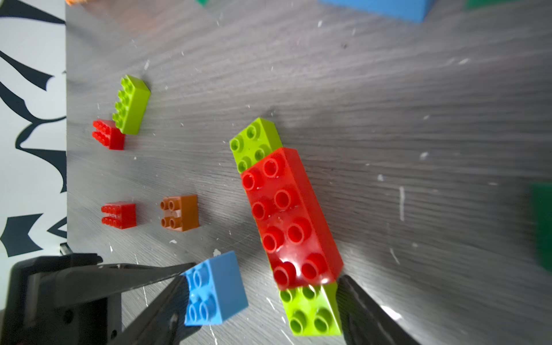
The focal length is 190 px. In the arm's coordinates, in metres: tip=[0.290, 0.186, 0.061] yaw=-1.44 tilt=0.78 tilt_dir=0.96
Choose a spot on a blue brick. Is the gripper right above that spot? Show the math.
Blue brick: pixel (215, 289)
Where the gripper would land: (279, 274)
Offset right in the image ~ -0.030 m
Offset up in the image ~ -0.009 m
Image right, in the arm's axes = (cos(yaw), sin(yaw)) = (cos(-1.44), sin(-1.44)) = (0.130, -0.991)
Image up, in the arm's axes = (-sin(yaw), cos(yaw)) = (0.991, 0.130)
Move = offset right * image right + offset up * image up = -0.030 * (0.130, -0.991) + (-0.009) * (0.991, 0.130) = (-0.013, 0.029) m
Goal = tip + move = (0.290, 0.186) + (-0.013, 0.029) = (0.277, 0.215) m
Distance to move = sqrt((-0.013)**2 + 0.029**2) = 0.032 m
Lined up (within 0.02 m)? 0.032 >= 0.02, so no
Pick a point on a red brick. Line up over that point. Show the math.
Red brick: pixel (286, 218)
Where the gripper would land: (279, 274)
Offset right in the image ~ 0.002 m
Offset up in the image ~ 0.028 m
Image right, in the arm's axes = (cos(yaw), sin(yaw)) = (cos(-1.44), sin(-1.44)) = (0.130, -0.991)
Image up, in the arm's axes = (-sin(yaw), cos(yaw)) = (0.991, 0.130)
Move = offset right * image right + offset up * image up = 0.002 * (0.130, -0.991) + 0.028 * (0.991, 0.130) = (0.028, 0.002) m
Goal = tip + move = (0.290, 0.186) + (0.028, 0.002) = (0.318, 0.188) m
Distance to move = sqrt(0.028**2 + 0.002**2) = 0.028 m
Already lined up (within 0.02 m)? 0.028 >= 0.02, so no
